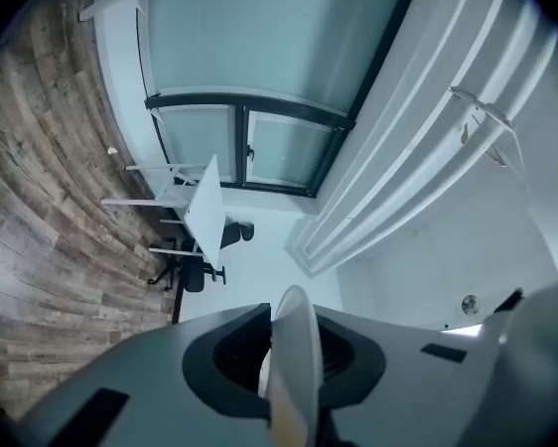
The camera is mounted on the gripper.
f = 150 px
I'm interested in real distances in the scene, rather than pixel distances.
Query: Between point column 251, row 262 and point column 332, row 238, what's the distance?
Result: 3.8 feet
Query: Could you tell me how far apart point column 247, row 105 and point column 167, row 317 really are?
Result: 7.8 feet
Query: What's the depth of point column 167, row 317 in this frame?
Result: 4.7 feet
Query: Could you estimate how far point column 251, row 262 is from the camera?
Result: 6.9 feet
Query: What's the depth to point column 332, row 238?
Result: 6.0 feet
